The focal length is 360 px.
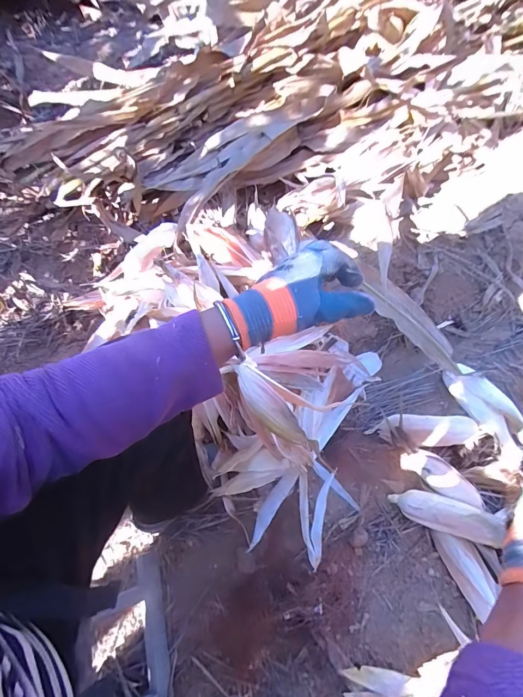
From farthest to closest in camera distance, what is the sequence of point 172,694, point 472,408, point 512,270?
point 512,270
point 472,408
point 172,694

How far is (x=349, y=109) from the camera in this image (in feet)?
3.632

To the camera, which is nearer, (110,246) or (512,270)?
(512,270)

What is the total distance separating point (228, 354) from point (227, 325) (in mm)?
32

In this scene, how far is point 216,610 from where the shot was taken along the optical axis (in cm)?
65.9

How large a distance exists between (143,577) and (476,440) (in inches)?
28.20

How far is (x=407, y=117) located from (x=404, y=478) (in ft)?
3.571

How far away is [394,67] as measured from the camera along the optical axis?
102.5cm

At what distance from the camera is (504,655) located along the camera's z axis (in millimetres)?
225

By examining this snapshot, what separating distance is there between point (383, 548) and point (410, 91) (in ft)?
4.311

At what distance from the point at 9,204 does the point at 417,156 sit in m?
1.272

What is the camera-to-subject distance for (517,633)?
0.238m

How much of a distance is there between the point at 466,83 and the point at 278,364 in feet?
3.753

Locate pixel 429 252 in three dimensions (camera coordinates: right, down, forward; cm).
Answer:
(41.9, -23.9, 91.0)

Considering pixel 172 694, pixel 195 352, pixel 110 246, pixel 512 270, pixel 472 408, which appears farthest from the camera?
pixel 110 246

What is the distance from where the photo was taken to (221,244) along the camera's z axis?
814mm

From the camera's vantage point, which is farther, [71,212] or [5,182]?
[71,212]

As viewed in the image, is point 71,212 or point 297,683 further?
point 71,212

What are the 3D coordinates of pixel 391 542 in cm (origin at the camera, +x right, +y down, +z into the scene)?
(25.6, 37.9, 71.4)

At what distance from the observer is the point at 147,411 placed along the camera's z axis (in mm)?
324

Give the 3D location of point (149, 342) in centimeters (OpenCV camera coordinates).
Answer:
(-9.6, -0.5, 31.3)

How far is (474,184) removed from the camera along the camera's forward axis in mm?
1171

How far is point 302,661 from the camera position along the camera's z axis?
61.8cm
